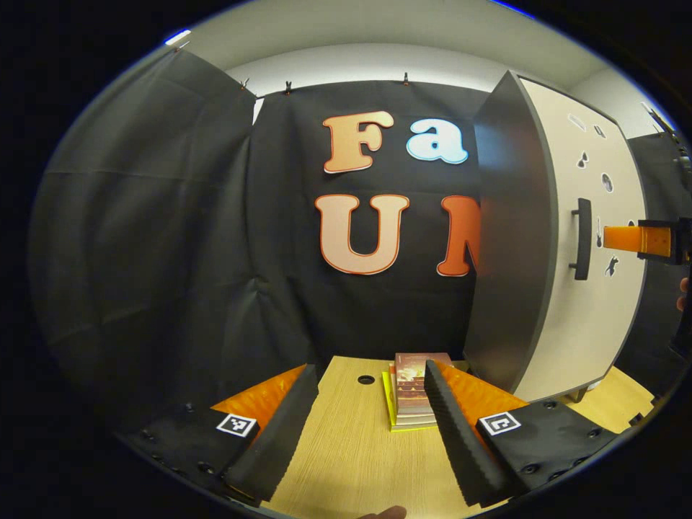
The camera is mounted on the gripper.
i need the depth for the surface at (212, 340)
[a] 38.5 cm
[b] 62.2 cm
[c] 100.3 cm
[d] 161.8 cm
[b] 62.2 cm
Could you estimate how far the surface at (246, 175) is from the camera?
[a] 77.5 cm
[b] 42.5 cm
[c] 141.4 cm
[a] 77.5 cm
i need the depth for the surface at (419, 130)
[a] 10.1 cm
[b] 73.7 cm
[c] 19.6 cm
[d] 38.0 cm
[b] 73.7 cm
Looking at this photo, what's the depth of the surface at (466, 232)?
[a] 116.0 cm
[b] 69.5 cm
[b] 69.5 cm
